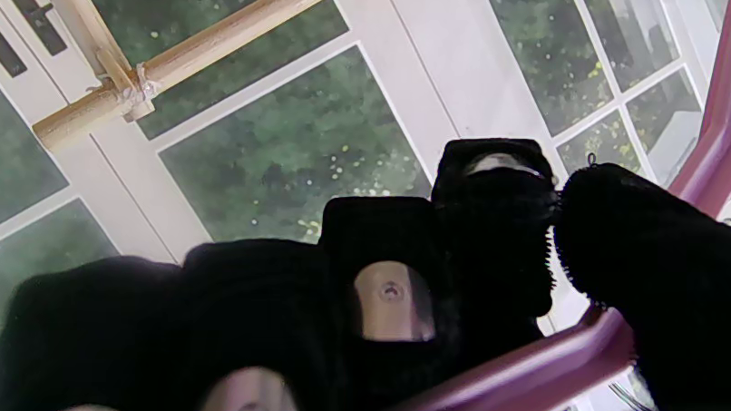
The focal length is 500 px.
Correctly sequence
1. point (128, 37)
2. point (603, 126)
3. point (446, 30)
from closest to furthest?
point (128, 37) < point (446, 30) < point (603, 126)

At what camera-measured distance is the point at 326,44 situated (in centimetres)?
47.7

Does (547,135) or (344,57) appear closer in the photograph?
(344,57)

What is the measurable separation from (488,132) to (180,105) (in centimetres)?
31.6

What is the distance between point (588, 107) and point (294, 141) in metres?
0.328

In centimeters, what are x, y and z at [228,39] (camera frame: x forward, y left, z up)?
(24.7, 7.0, 8.4)

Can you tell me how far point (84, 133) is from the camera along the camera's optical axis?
0.754 feet

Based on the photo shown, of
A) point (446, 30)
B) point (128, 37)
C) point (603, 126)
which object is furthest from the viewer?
point (603, 126)

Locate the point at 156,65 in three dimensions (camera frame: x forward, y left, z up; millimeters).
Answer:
(236, 100, 67)

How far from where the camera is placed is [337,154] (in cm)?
51.1

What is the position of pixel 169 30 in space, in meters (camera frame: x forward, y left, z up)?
(0.446, 0.180, 0.161)

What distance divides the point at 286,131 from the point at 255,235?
113mm

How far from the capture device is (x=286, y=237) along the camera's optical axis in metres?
0.525

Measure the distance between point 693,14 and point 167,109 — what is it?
1.893ft

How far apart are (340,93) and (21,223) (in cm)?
33.2

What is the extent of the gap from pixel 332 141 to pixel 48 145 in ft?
0.994

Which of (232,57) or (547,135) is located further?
(547,135)

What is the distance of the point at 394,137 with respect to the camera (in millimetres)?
516

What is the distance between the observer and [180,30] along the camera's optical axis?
44.8cm

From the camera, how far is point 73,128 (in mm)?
226

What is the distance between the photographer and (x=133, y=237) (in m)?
0.503

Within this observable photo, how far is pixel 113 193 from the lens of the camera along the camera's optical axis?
1.600 ft

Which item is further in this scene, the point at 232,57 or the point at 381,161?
the point at 381,161
